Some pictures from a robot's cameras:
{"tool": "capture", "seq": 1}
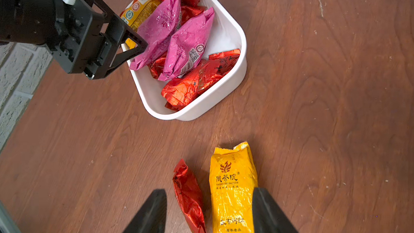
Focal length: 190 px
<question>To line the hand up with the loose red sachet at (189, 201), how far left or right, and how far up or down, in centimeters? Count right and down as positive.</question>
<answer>[-2.5, 11.0]</answer>
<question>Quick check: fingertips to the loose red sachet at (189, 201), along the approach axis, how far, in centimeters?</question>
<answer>7.7</answer>
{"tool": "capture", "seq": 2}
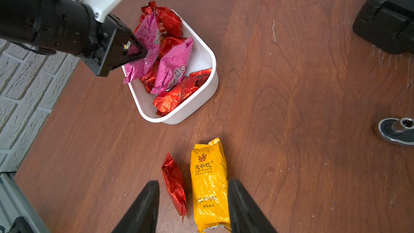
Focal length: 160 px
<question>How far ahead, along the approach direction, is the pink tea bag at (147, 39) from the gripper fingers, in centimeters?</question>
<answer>25.7</answer>
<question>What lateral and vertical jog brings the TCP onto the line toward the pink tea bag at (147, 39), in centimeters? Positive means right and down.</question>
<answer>[-9.5, -4.6]</answer>
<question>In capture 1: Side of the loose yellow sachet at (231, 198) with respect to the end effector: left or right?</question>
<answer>right</answer>
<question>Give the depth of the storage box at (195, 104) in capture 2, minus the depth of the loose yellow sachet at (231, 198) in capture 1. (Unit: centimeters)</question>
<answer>7.0</answer>
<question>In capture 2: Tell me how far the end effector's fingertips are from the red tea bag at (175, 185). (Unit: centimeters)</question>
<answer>15.4</answer>
